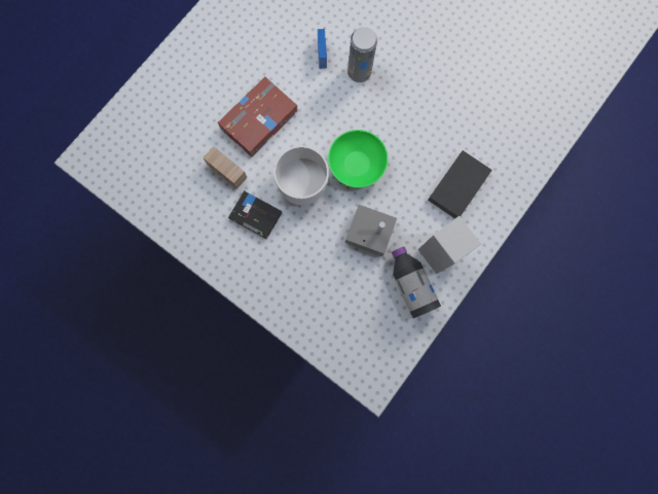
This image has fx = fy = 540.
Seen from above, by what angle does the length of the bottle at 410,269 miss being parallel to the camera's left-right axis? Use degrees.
66
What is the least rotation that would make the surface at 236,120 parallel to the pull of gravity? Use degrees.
90
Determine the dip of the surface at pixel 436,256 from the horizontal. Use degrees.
90
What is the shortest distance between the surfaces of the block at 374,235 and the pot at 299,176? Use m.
0.075
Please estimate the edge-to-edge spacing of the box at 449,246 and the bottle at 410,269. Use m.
0.019
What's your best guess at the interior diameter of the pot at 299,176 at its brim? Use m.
0.102
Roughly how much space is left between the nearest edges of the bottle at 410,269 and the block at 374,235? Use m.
0.012
